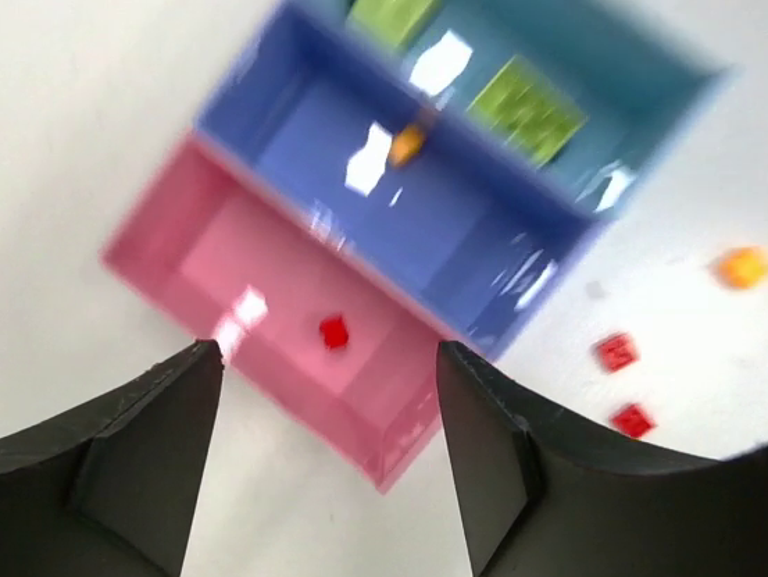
(1) Say someone nudges the pink bin at (245, 278) straight toward the middle of the picture. Would it slide left or right?
Options: right | left
Solution: right
(2) Which side of the orange lego at (745, 266), right or left in the camera view, faces away from the square yellow-green brick at (518, 104)?
Options: left | right
Solution: right
(3) If this photo were cropped to just its left half, would most of the pink bin at (245, 278) survive the crop?
Options: yes | no
Solution: yes
(4) If rows were numbered upward starting from the bottom edge, which of the orange lego at (745, 266) or the square yellow-green brick at (518, 104) would be in a lower-numbered row?
Options: the square yellow-green brick | the orange lego
Solution: the orange lego
(5) Would moving the orange lego at (745, 266) a bit to the right, as the camera sees it, bring it sideways closer to the square yellow-green brick at (518, 104)?
Options: yes | no
Solution: no
(6) A scan reads the image's pixels row by row starting from the top. Which does it reach first, the square yellow-green brick at (518, 104) or the orange lego at (745, 266)?
Options: the square yellow-green brick | the orange lego
Solution: the square yellow-green brick
